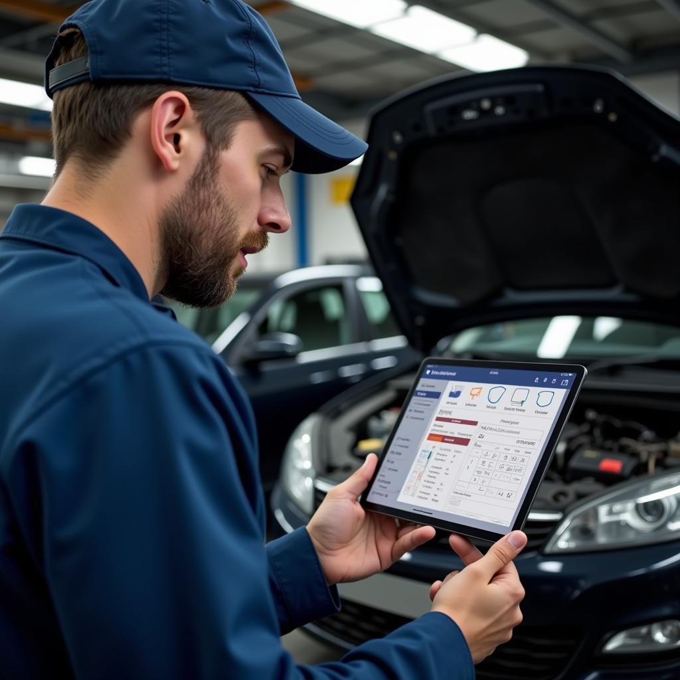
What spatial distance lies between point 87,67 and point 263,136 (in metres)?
0.26

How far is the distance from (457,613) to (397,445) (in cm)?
52

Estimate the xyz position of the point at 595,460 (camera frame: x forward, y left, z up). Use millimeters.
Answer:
(2264, -815, -384)

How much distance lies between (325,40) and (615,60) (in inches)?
161

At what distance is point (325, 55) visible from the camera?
31.8 ft

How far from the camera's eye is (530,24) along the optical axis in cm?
850

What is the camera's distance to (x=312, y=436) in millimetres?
2736

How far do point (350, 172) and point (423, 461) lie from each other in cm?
1281

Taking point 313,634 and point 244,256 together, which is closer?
point 244,256

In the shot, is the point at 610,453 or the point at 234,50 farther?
the point at 610,453

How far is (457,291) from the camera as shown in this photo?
114 inches

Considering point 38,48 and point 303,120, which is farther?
point 38,48

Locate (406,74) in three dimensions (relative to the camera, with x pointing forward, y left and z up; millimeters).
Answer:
(10695, -994, 4002)

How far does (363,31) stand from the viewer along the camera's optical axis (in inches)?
331

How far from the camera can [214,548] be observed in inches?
28.7

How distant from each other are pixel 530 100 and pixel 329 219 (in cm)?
1240

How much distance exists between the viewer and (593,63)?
32.4ft

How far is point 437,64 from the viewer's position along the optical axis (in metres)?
10.1

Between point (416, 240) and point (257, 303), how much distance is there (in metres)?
1.39

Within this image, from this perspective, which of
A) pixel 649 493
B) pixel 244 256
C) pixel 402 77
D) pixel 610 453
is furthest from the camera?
pixel 402 77

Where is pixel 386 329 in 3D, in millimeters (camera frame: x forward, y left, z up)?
(4762, -309, 73)

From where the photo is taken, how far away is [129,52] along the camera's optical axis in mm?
930

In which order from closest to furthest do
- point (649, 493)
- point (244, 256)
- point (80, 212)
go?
1. point (80, 212)
2. point (244, 256)
3. point (649, 493)
